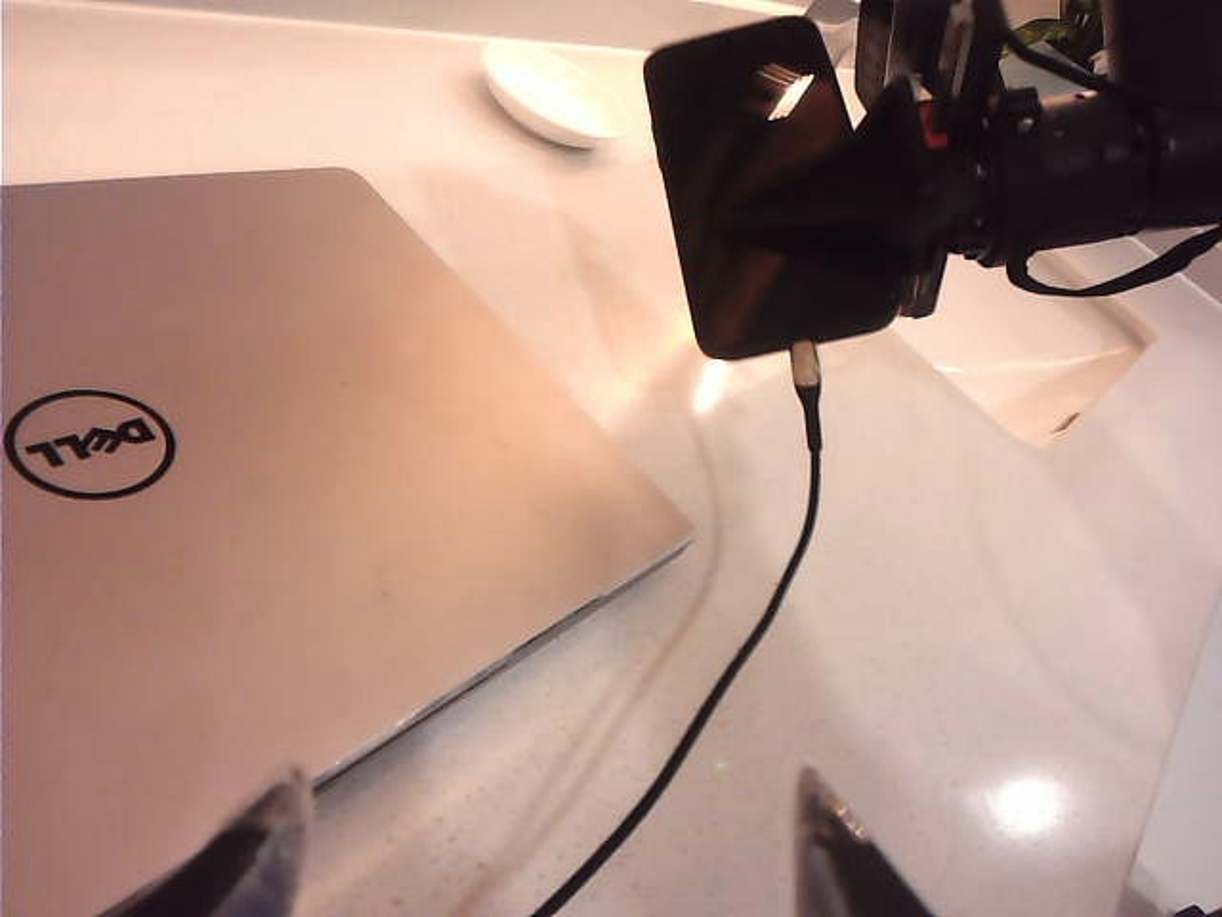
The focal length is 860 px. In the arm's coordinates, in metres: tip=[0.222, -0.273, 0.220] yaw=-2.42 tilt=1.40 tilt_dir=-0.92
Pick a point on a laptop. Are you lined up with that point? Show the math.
Laptop: pixel (231, 480)
Where the gripper would land if lowered vertically: below the picture
Offset right in the picture: about -0.069 m
Offset up in the picture: about 0.141 m
Picture right, in the arm's axes = (cos(yaw), sin(yaw)) = (cos(-2.42), sin(-2.42)) = (-0.751, -0.661)
Picture up, in the arm's axes = (-sin(yaw), cos(yaw)) = (0.661, -0.751)
Move = offset right * picture right + offset up * picture up = -0.069 * (-0.751, -0.661) + 0.141 * (0.661, -0.751) = (0.145, -0.060) m
New position = tip + move = (0.222, -0.273) + (0.145, -0.060) = (0.367, -0.333) m
Distance to move = sqrt(0.145^2 + (-0.060)^2) = 0.157 m
Lined up (within 0.02 m)? 0.157 >= 0.02, so no
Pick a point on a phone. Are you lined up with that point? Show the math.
Phone: pixel (720, 144)
Where the gripper would land if lowered vertically: below the picture
Offset right in the picture: about 0.051 m
Offset up in the picture: about 0.299 m
Picture right, in the arm's axes = (cos(yaw), sin(yaw)) = (cos(-2.42), sin(-2.42)) = (-0.751, -0.661)
Picture up, in the arm's axes = (-sin(yaw), cos(yaw)) = (0.661, -0.751)
Move = offset right * picture right + offset up * picture up = 0.051 * (-0.751, -0.661) + 0.299 * (0.661, -0.751) = (0.159, -0.258) m
New position = tip + move = (0.222, -0.273) + (0.159, -0.258) = (0.381, -0.531) m
Distance to move = sqrt(0.159^2 + (-0.258)^2) = 0.303 m
Lined up (within 0.02 m)? 0.303 >= 0.02, so no
